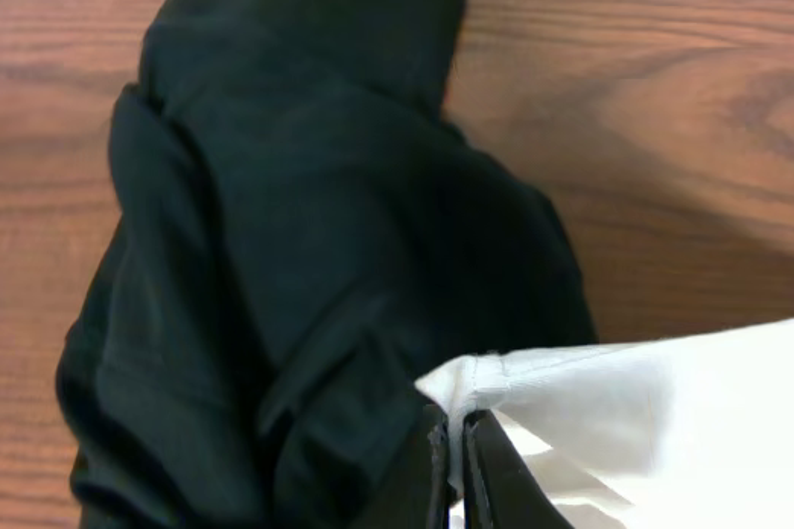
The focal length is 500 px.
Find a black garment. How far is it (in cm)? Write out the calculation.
Location: (336, 254)
Edge pixels: (107, 254), (571, 254)
Apparent size = 571 - 107 = 464 px
True size: about 21.0 cm
Distance = focal length * true size / apparent size = 500 * 21.0 / 464 = 22.6 cm
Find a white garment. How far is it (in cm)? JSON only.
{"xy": [762, 424], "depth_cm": 18.5}
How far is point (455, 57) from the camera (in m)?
0.257
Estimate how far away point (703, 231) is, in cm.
23.0
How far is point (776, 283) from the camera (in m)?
0.223
